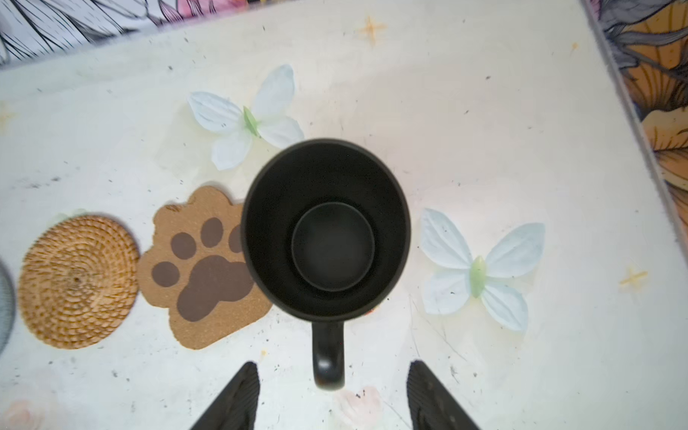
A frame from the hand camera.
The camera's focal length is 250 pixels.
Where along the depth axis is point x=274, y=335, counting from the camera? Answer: About 0.204m.
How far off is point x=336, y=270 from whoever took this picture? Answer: About 0.205m.
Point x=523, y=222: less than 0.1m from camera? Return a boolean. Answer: False
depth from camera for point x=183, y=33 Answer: About 0.264m.
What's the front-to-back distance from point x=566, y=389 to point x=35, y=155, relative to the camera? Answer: About 0.038m.
